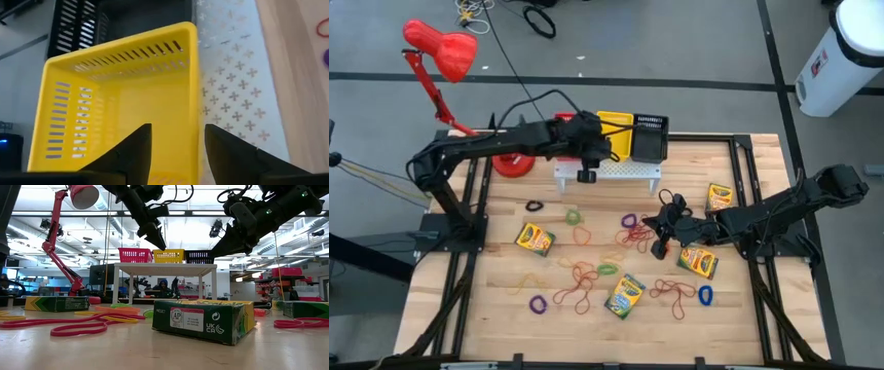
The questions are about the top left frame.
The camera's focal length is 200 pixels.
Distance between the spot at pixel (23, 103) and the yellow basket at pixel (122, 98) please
92.9 inches.

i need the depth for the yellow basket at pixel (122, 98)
8.2 inches.

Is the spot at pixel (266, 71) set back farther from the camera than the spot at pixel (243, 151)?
Yes.

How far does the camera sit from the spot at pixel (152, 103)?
7.6 inches.

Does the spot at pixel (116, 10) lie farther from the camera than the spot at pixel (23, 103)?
No.

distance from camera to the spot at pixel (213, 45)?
6.9 inches.

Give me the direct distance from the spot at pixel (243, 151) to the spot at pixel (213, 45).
4.8 inches.

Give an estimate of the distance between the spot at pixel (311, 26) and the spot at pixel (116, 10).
9.9 inches.

